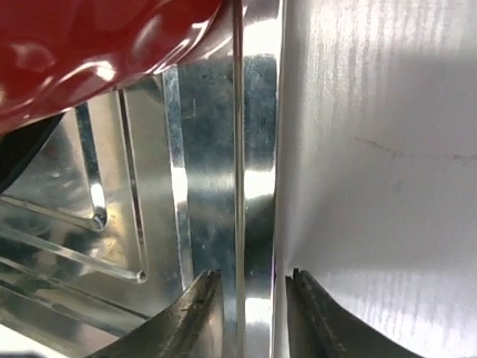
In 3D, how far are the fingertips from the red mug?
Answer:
102 mm
